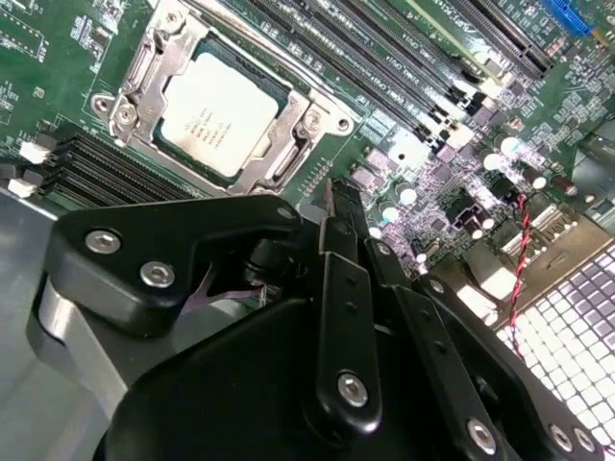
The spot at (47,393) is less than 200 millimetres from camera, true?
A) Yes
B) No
A
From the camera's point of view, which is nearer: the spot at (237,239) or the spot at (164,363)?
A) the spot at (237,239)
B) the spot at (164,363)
B
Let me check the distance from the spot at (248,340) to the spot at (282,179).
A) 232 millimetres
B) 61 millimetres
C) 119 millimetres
C
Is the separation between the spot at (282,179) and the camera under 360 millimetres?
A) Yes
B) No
A
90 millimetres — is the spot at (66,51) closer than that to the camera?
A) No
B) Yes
A
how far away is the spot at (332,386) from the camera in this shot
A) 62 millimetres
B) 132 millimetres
A
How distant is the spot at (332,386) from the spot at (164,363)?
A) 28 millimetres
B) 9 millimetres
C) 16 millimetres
A
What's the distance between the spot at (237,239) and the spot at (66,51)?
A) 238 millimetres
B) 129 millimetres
B
